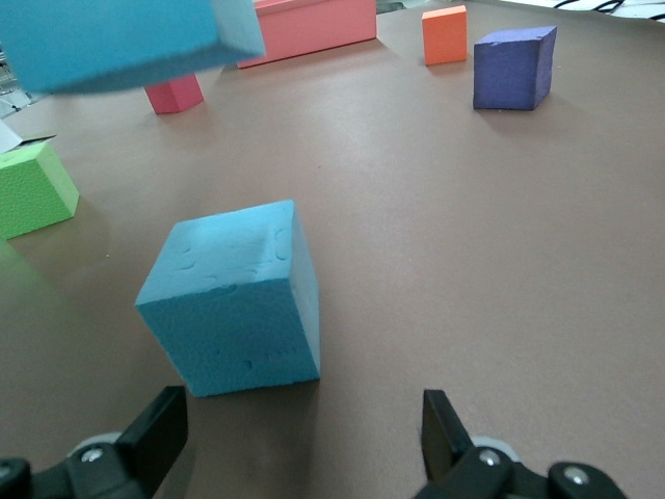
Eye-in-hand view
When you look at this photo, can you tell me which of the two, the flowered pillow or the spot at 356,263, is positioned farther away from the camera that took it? no flowered pillow visible
Please report the distance between the lens and the spot at 398,434. Answer in millimetres. Leave out the unit. 154
Need the farther of the spot at 560,193 and the spot at 106,70 from the camera. spot at 560,193
